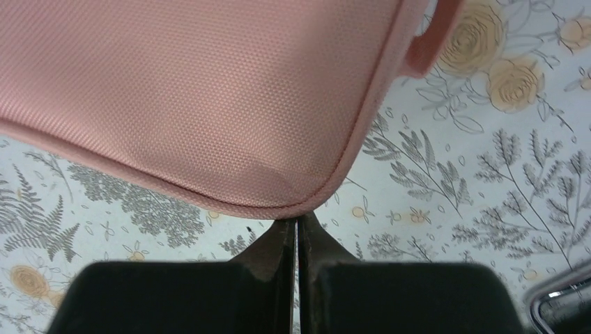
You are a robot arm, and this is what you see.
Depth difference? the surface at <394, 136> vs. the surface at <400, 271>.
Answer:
16.3cm
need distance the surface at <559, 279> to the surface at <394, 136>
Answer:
16.4cm
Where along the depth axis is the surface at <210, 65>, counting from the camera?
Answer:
11.1cm
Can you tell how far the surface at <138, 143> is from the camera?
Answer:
11.7cm
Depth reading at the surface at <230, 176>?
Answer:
12.0cm
